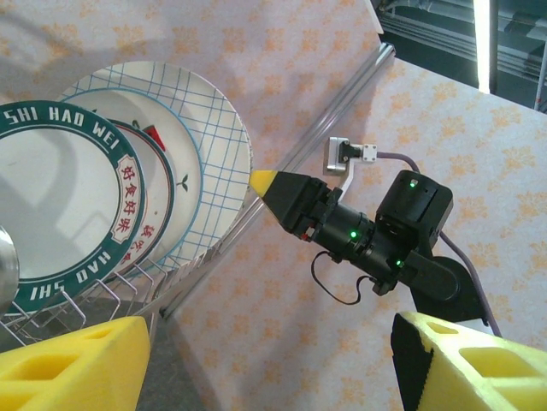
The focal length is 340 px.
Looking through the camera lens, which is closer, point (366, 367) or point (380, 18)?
point (366, 367)

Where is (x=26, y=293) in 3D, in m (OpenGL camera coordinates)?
(-0.189, -0.068, -0.260)

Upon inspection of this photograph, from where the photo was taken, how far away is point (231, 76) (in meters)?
0.674

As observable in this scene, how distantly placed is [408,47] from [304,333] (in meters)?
3.475

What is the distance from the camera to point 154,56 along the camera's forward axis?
1.871 ft

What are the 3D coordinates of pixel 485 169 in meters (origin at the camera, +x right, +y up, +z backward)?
(0.430, 0.072, -0.662)

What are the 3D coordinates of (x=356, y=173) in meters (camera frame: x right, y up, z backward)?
(0.213, 0.080, -0.819)

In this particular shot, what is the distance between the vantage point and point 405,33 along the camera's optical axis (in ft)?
10.811

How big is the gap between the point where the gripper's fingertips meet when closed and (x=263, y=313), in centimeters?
77.5

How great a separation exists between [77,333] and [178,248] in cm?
29.4

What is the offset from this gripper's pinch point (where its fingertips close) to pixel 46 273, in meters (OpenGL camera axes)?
(-0.181, -0.019, -0.175)

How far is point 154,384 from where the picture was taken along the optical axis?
2.354ft

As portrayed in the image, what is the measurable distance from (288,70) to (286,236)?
1.305 feet

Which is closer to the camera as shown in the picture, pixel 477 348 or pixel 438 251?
pixel 477 348

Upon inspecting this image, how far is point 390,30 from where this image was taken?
341.3 centimetres

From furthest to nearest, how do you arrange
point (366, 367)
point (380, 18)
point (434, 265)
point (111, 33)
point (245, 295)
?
point (380, 18)
point (245, 295)
point (366, 367)
point (111, 33)
point (434, 265)

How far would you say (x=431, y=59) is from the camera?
10.503 feet

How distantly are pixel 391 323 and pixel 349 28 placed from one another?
0.654 meters

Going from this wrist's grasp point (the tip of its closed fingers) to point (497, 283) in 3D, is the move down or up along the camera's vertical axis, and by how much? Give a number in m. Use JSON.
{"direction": "down", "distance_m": 0.105}

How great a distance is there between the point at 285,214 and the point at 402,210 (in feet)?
0.416

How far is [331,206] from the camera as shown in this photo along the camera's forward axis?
1.165 ft

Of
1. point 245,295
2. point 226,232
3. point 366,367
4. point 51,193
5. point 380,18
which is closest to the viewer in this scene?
point 51,193

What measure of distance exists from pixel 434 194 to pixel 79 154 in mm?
354

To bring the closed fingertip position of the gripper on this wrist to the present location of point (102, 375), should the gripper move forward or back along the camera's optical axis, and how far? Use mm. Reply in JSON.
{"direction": "back", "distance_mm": 23}

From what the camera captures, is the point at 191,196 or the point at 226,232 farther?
the point at 226,232

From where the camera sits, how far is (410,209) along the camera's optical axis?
1.180ft

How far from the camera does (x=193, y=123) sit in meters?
0.401
